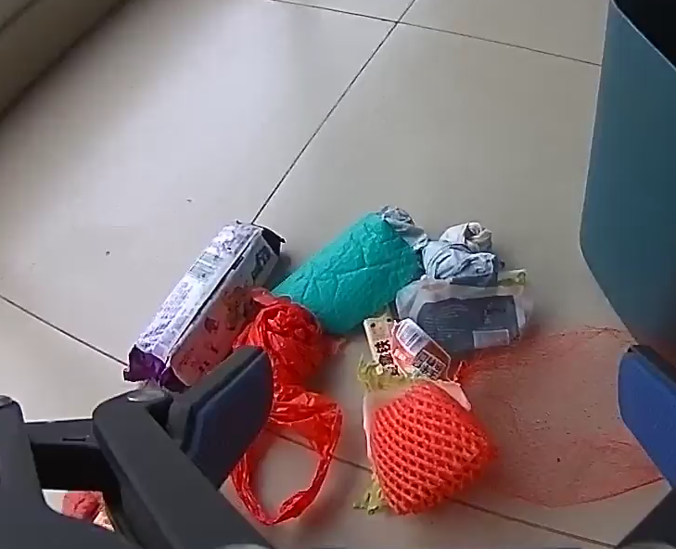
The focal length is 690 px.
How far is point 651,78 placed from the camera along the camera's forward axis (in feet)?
1.359

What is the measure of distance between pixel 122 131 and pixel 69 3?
28.4 centimetres

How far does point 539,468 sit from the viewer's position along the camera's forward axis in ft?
1.774

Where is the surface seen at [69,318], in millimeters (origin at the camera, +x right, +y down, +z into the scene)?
(-284, 52, 690)

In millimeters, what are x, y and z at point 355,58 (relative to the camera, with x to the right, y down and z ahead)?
(19, -285, 889)

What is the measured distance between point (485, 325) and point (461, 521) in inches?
6.96

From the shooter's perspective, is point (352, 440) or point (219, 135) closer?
point (352, 440)

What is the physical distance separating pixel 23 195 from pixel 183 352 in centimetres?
36.6

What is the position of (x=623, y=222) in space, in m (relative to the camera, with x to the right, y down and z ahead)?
(0.234, -0.040, 0.534)

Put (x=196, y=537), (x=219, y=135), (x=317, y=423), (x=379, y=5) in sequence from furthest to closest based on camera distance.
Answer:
(x=379, y=5), (x=219, y=135), (x=317, y=423), (x=196, y=537)

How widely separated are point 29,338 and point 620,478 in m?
0.584

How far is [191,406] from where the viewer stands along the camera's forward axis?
11.1 cm

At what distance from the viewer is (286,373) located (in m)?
0.593

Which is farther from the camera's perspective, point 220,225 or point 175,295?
point 220,225

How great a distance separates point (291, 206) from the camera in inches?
29.38

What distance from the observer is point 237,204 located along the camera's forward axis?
2.488 ft

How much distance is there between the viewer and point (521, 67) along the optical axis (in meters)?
0.845

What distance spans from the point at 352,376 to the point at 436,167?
26.9 centimetres

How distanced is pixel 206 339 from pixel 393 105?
38.4 cm

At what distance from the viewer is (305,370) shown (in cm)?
60.2

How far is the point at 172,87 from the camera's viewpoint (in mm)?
900

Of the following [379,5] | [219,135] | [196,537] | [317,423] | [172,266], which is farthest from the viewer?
[379,5]

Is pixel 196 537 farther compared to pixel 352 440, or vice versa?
pixel 352 440
